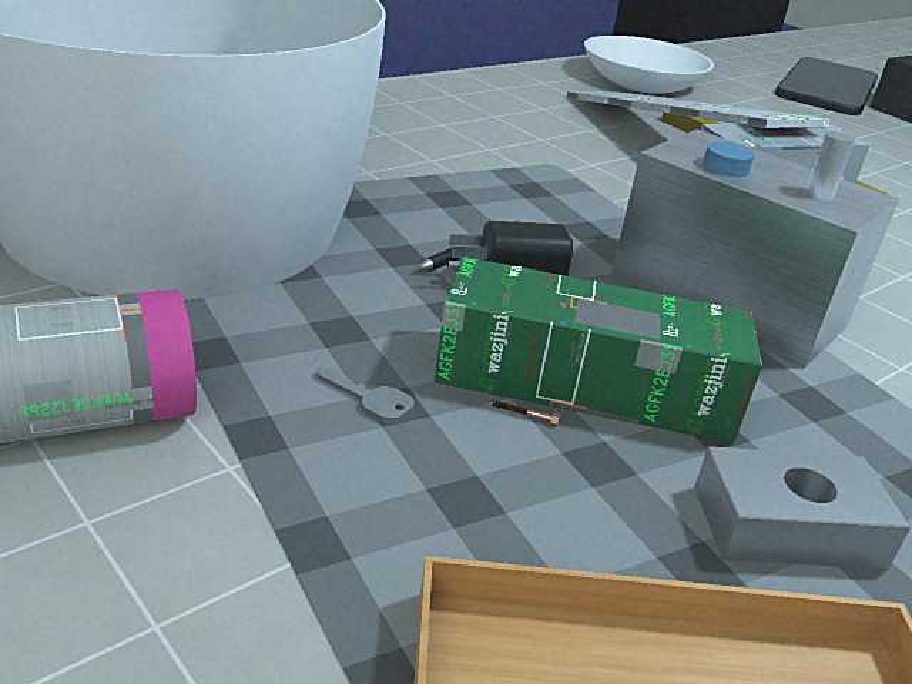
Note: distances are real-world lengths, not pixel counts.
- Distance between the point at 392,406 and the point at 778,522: 14.9 centimeters
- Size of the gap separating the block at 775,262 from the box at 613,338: 4.5 centimeters
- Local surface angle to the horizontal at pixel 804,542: 90 deg
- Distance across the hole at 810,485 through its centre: 1.9 centimeters
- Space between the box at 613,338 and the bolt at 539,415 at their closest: 0.7 centimeters
